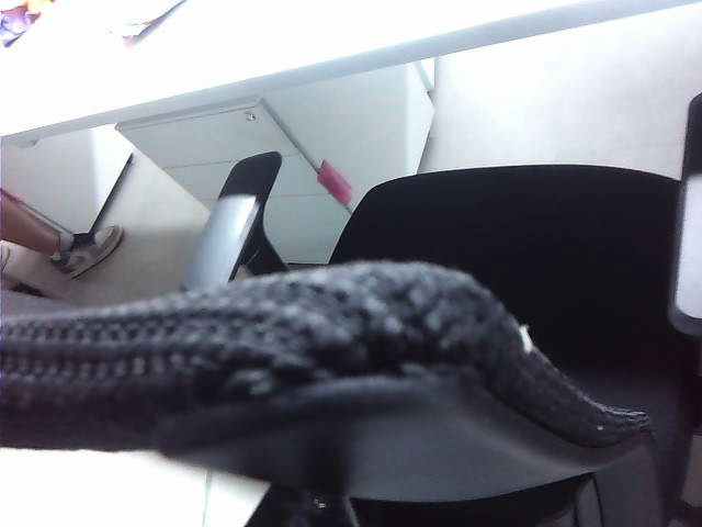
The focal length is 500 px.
[request] the depth at the white table at pixel [275, 45]? Answer in mm.
[reply] 582 mm
[request] How far is point [188, 73] from me, looking through this camera? Answer in mm.
[reply] 656 mm
[request] What distance separates point [249, 80] from the camera? Answer in mm.
[reply] 577 mm
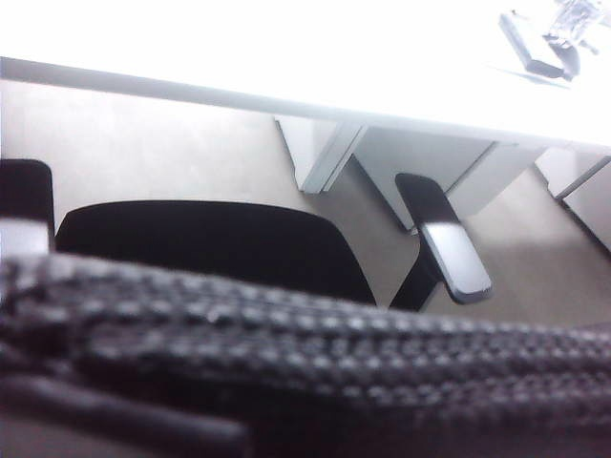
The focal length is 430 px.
[request] the depth at the table at pixel [285, 58]? Answer in mm.
[reply] 524 mm
[request] How far is point [184, 46] from me, looking through this camera? Answer in mm.
[reply] 460 mm
[request] What distance separates point [138, 55] from the camera? Answer in mm.
[reply] 423 mm
